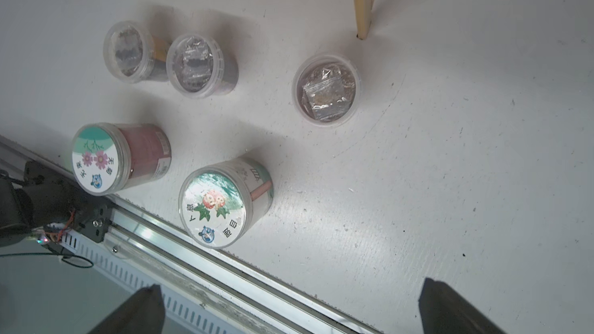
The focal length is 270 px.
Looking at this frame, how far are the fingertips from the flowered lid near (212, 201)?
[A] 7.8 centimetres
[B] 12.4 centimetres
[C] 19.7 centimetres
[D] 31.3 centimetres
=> C
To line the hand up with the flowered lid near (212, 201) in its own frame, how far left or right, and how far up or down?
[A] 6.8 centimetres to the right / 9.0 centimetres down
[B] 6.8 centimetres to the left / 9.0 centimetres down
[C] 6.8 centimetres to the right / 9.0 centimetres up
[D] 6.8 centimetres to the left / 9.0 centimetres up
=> B
